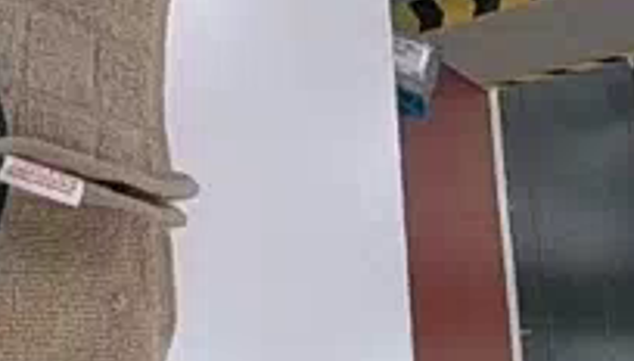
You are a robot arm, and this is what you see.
The small white label at x=41, y=178 and the point at x=402, y=45: which one is nearer to the camera?
Answer:
The small white label at x=41, y=178.
How far is the small white label at x=41, y=178 from the point at x=265, y=322 in mm? No need to be exact.
Answer:
152 millimeters.
Which is nearer to the camera, would you say: the point at x=508, y=101 or the point at x=7, y=129?
Answer:
The point at x=7, y=129.
What distance separates the point at x=492, y=213 from the camera in mm? No need to be exact.
Answer:
2902 millimeters.
Report the depth value at the point at x=138, y=194. [mm] No need to be exact.
Answer:
244 millimeters.
How far from the camera would you say the point at x=169, y=166 is in mm? No need to be exact.
Answer:
268 millimeters.
What's the range from the camera to the point at x=265, y=322 in mm? No need to be exact.
Answer:
316 millimeters.
